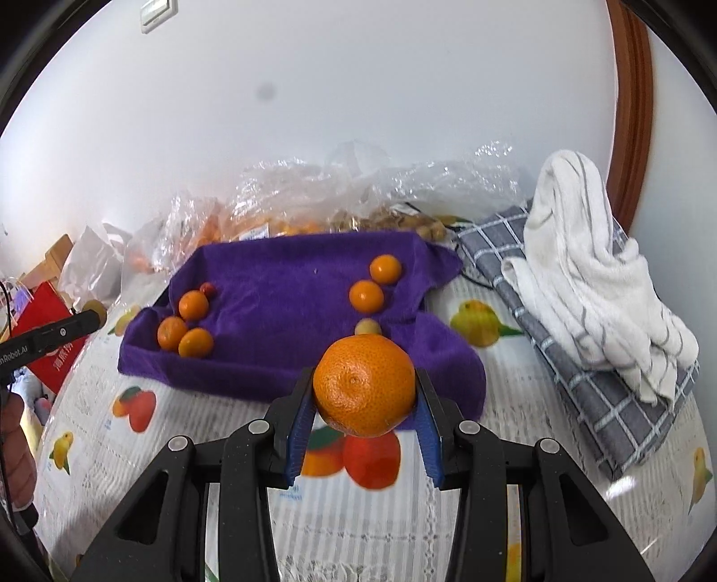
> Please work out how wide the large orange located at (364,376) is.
~3.9 cm
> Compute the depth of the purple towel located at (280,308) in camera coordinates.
~29.7 cm
